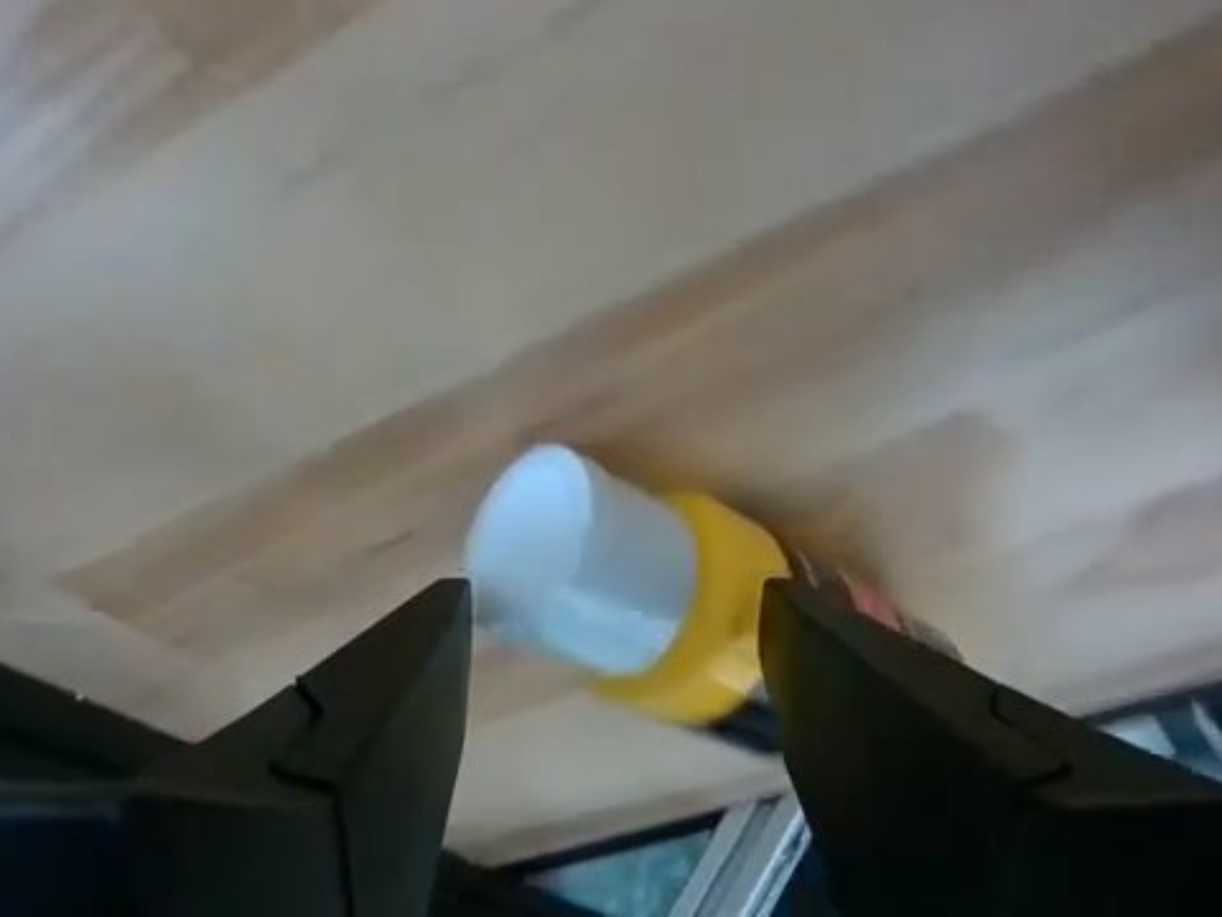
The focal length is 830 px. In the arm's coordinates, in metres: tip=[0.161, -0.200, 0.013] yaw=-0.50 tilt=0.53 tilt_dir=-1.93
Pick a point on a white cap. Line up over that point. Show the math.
White cap: at (581, 561)
Where the gripper would land: (623, 610)
Error right in the image ≈ -0.005 m
Error up in the image ≈ 0.009 m
Image right, in the arm's axes = (cos(yaw), sin(yaw)) = (cos(-0.50), sin(-0.50)) = (0.878, -0.479)
Image up, in the arm's axes = (-sin(yaw), cos(yaw)) = (0.479, 0.878)
Move = error right * image right + error up * image up = -0.005 * (0.878, -0.479) + 0.009 * (0.479, 0.878) = (0.000, 0.010) m
Goal = tip + move = (0.161, -0.200) + (0.000, 0.010) = (0.161, -0.190) m
Length of the move = sqrt(0.000^2 + 0.010^2) = 0.010 m
Lined up before moving (within 0.02 m)? 0.010 < 0.02, so yes
